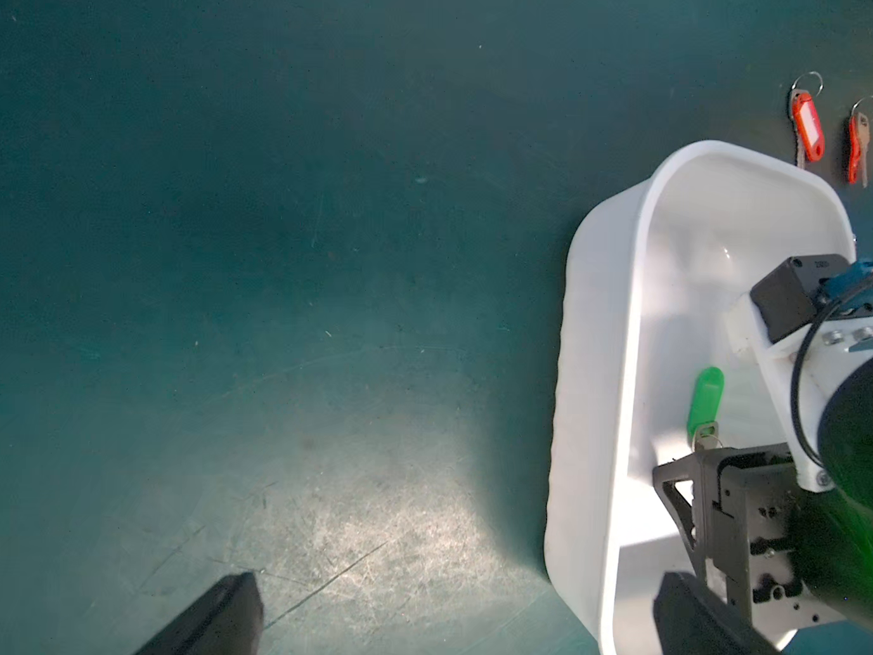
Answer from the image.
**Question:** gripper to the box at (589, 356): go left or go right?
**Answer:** Right, I think.

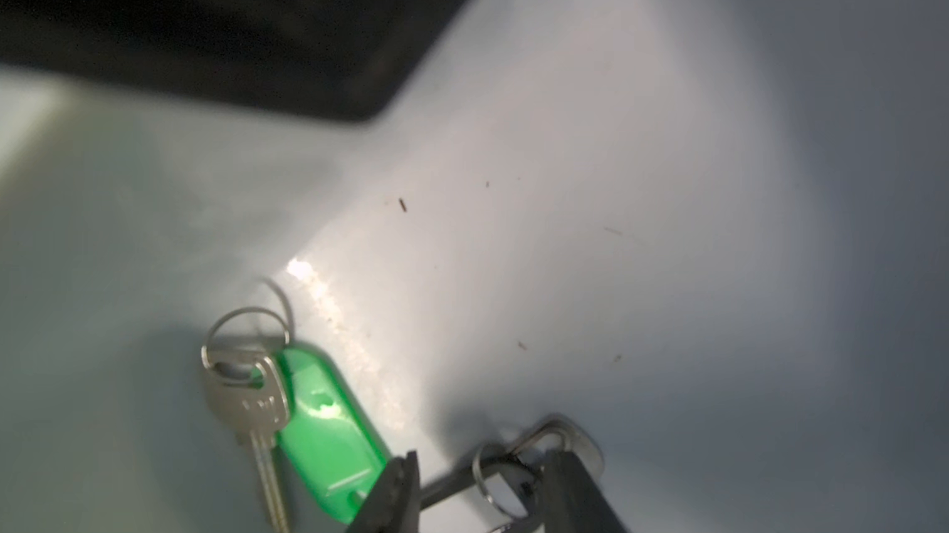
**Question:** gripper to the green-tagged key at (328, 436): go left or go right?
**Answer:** Left, I think.

